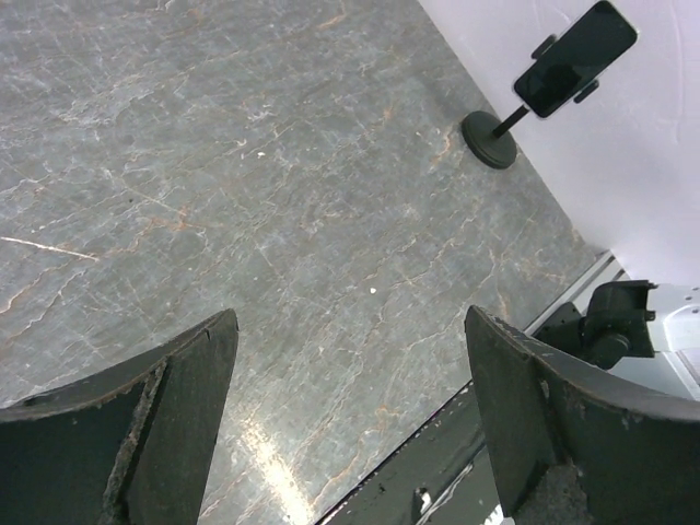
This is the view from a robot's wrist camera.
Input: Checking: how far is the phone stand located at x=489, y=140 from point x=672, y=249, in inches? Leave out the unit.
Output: 14.1
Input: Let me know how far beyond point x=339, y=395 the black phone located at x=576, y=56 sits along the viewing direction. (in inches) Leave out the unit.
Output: 5.0
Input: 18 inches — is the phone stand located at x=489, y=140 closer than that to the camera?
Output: No
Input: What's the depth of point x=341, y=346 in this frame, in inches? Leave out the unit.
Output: 17.5
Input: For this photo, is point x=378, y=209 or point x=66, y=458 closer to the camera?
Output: point x=66, y=458
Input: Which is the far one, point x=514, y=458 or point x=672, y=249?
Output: point x=672, y=249
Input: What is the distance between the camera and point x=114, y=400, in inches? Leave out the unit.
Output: 2.9
